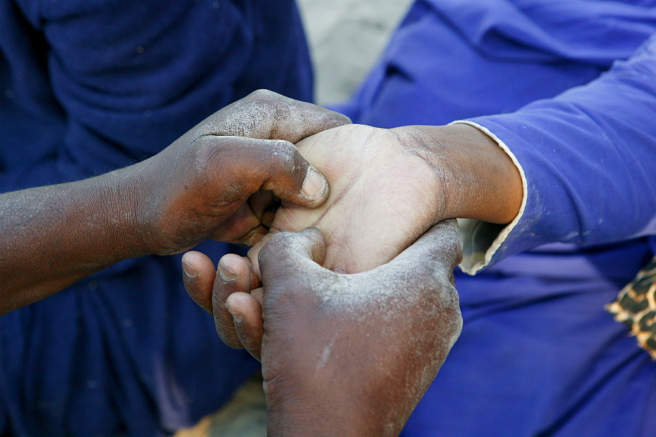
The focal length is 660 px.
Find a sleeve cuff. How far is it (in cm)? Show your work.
Pixel: (482, 230)
Opposite edges: (478, 271), (500, 140)
Apparent size = √((500 - 478)² + (271 - 140)²) = 133 px
Real size ≈ 8.5 cm
Distance from the camera = focal length × real size / apparent size = 660 × 8.5 / 133 = 42.2 cm
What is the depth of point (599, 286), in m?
0.492
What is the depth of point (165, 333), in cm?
49.3
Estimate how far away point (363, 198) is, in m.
0.377
